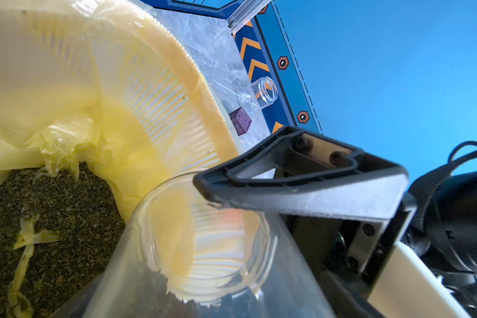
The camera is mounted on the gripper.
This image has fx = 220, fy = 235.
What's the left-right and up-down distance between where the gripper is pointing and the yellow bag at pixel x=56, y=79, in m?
Translate 0.131 m to the left and 0.066 m up.
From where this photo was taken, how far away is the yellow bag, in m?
The yellow bag sits about 0.174 m away.
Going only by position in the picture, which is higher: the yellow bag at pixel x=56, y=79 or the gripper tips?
In the picture, the yellow bag at pixel x=56, y=79 appears higher than the gripper tips.
